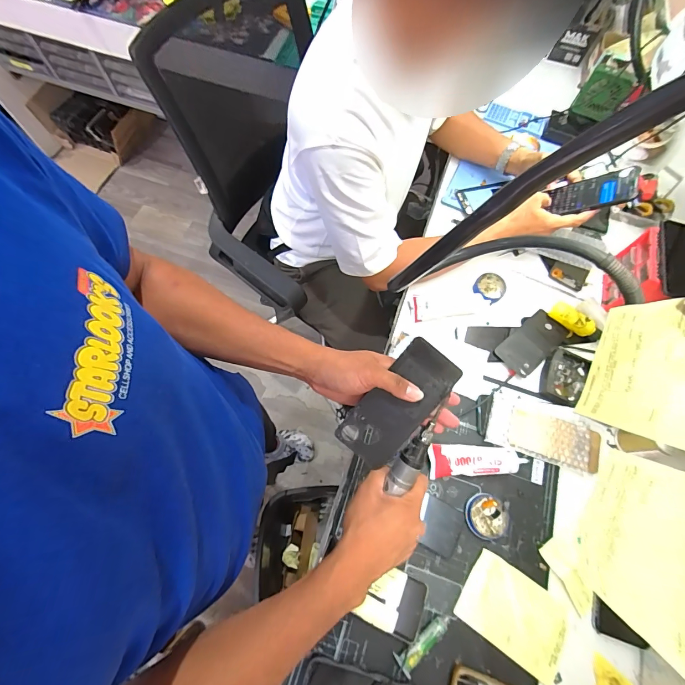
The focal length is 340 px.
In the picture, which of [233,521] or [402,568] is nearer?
[233,521]

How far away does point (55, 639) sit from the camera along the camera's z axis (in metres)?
0.144

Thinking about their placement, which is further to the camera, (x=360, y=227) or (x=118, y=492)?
(x=360, y=227)

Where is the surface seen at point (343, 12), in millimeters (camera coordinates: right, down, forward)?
(1, -482, 498)

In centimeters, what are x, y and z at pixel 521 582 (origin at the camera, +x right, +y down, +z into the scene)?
(27.1, 36.3, 52.0)

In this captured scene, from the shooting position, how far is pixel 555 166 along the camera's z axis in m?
0.204

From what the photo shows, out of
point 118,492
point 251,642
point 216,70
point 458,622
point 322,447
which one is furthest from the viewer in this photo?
point 322,447

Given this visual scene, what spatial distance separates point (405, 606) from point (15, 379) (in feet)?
1.800

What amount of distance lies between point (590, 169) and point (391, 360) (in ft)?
2.049

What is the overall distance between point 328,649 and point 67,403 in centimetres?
52.4

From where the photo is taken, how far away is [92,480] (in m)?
0.165

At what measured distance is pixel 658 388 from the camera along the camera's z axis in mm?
248

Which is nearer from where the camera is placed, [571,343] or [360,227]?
[360,227]

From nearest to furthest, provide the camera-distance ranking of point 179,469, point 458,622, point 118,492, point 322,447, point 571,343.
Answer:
point 118,492, point 179,469, point 458,622, point 571,343, point 322,447

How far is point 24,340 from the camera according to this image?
150 millimetres

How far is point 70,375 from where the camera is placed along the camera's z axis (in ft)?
0.531

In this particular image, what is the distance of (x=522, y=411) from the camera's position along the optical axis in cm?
59.3

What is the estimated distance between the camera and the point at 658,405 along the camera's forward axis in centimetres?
24.4

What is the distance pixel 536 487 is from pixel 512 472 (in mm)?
59

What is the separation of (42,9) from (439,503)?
164.4cm

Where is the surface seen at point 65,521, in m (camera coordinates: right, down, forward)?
(-0.123, 0.080, 0.152)

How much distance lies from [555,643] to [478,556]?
14.4 centimetres

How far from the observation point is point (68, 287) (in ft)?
0.569
